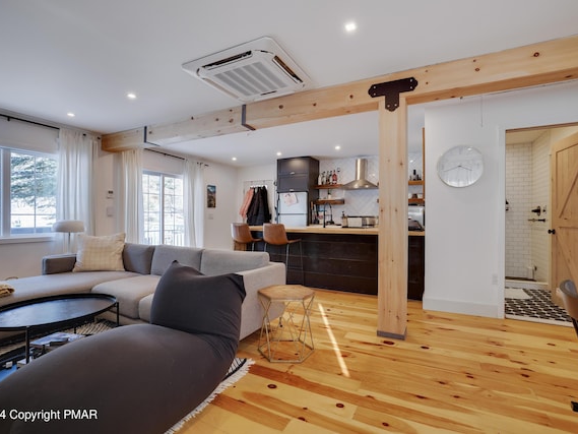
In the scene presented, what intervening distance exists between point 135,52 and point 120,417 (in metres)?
2.60

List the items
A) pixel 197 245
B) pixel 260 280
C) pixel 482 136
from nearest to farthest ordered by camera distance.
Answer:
pixel 260 280 → pixel 482 136 → pixel 197 245

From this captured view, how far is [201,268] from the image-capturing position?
3012 millimetres

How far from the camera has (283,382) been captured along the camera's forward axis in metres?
1.88

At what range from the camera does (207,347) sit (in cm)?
152

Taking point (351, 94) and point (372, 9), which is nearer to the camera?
point (372, 9)

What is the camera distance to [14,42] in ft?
7.30

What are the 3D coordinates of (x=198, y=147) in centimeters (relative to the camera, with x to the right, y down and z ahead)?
(-184, -141, 565)

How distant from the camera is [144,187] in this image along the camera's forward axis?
18.4 feet

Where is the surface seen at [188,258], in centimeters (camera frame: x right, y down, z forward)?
(-113, 47, 312)

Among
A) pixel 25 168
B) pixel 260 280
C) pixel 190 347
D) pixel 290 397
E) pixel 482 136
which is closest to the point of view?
pixel 190 347

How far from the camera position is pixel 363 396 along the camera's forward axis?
5.63 ft

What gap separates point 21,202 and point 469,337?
5747 mm

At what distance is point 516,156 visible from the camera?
5099mm

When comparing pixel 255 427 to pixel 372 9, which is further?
pixel 372 9

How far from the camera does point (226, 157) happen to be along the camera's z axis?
6.51 meters

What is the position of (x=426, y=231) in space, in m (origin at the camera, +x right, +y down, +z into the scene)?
(1.72, 0.18, 3.39)

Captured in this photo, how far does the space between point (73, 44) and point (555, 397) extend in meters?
4.26

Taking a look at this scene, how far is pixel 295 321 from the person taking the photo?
119 inches

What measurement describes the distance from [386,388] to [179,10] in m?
2.87

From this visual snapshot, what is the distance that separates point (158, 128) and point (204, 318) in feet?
11.6

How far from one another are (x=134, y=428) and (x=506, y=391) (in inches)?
84.2

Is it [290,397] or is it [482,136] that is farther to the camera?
[482,136]
